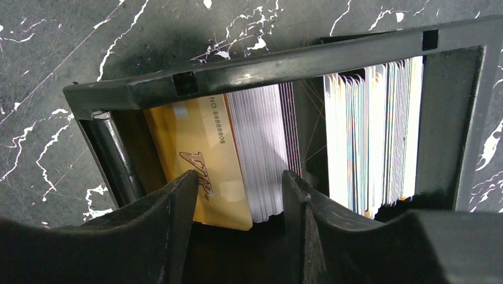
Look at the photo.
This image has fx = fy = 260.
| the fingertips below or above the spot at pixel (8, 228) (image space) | above |
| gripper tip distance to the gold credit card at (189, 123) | 4 centimeters |
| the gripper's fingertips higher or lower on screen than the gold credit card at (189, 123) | lower |
